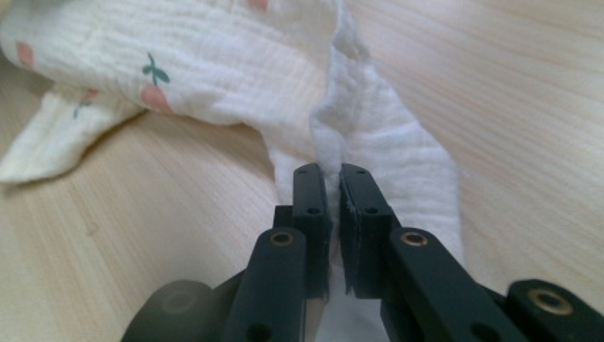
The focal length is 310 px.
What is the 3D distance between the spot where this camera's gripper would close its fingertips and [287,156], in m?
0.02

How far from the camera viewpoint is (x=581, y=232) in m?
0.11

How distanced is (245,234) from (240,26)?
4.38 inches

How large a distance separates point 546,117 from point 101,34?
0.758 ft

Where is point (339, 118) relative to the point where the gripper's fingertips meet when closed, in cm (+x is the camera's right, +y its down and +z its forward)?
(0.7, -2.8, 1.6)

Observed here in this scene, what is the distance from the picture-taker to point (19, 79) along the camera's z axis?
0.661 feet

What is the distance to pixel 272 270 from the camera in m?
0.06

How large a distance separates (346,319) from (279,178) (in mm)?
57

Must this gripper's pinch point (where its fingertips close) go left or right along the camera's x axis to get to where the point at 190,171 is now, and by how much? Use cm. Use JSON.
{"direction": "left", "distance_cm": 6.1}

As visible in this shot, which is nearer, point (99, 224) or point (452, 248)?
point (452, 248)

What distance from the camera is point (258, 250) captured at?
66mm

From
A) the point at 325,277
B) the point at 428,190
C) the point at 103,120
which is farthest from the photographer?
the point at 103,120

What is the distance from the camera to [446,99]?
0.15m

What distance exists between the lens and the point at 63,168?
15.2 cm

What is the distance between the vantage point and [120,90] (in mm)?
163

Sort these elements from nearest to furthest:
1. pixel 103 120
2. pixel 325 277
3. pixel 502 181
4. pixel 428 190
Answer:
pixel 325 277 → pixel 428 190 → pixel 502 181 → pixel 103 120

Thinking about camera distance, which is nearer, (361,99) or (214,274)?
(214,274)

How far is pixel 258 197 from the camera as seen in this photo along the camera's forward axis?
0.13 meters

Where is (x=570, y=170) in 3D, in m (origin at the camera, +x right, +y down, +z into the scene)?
(0.111, 0.000, 0.126)

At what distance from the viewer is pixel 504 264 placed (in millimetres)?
108

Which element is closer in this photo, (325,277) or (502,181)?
(325,277)

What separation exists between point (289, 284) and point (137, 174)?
0.12 meters

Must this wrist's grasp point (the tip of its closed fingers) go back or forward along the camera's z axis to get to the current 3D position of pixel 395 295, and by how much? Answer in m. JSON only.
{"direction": "back", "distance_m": 0.043}

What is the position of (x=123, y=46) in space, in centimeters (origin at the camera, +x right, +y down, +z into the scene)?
(-9.6, -6.7, 16.5)

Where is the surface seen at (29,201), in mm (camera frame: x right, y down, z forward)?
(-128, 15, 144)

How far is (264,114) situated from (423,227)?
0.08m

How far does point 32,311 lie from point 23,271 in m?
0.02
